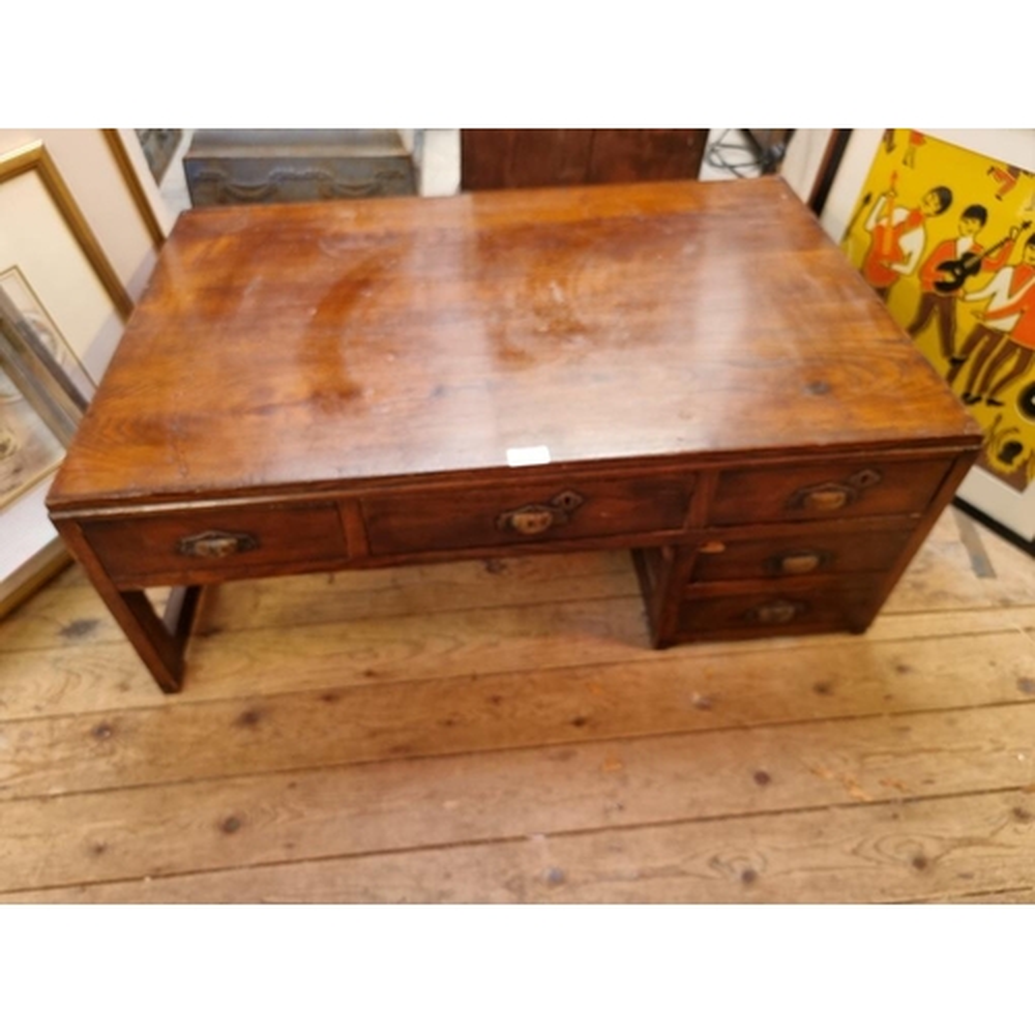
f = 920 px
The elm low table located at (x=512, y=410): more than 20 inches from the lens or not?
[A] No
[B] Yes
[B] Yes
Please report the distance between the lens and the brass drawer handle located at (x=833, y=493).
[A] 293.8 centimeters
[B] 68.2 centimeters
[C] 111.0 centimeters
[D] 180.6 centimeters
[C] 111.0 centimeters
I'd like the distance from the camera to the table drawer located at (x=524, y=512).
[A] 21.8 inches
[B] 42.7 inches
[B] 42.7 inches
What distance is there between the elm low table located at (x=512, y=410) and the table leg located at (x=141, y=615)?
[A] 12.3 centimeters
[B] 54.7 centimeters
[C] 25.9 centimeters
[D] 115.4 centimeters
[B] 54.7 centimeters
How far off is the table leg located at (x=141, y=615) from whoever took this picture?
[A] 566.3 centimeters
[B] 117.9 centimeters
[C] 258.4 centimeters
[B] 117.9 centimeters
